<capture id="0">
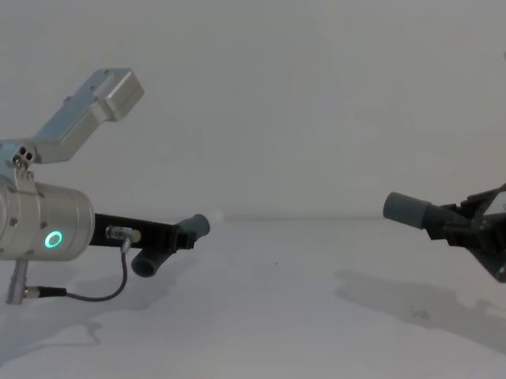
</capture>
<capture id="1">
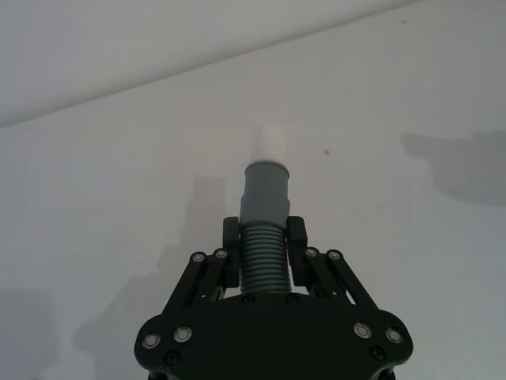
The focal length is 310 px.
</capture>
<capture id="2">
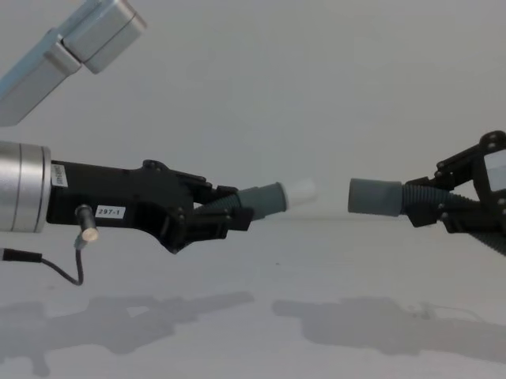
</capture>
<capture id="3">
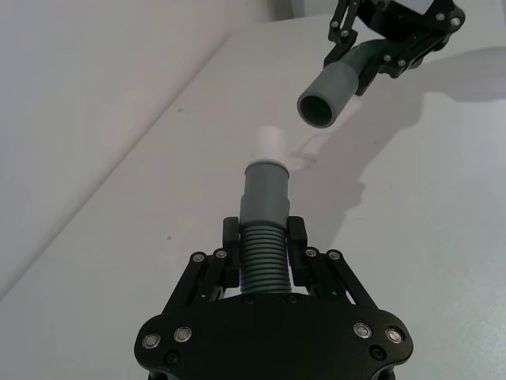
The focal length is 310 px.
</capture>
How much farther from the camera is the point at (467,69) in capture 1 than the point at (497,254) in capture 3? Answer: 154 mm
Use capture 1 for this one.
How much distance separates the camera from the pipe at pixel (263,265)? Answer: around 159 mm
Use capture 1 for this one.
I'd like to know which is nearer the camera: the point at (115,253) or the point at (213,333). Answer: the point at (213,333)
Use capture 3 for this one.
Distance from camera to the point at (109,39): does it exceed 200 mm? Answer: yes
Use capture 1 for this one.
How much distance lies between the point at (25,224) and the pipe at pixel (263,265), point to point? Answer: around 189 mm
